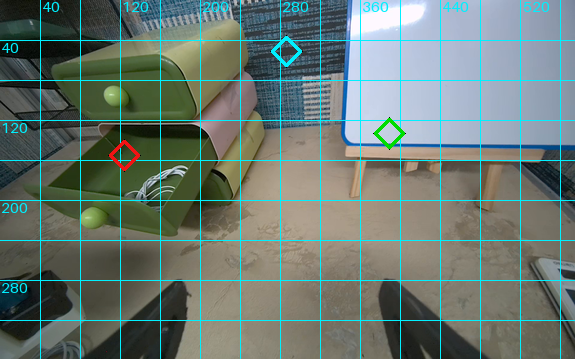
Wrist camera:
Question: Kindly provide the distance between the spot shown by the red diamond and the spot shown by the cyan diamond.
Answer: 39.1 cm

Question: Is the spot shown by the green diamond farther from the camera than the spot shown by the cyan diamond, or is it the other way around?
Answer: The spot shown by the cyan diamond

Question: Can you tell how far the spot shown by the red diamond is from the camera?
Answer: 35.7 cm

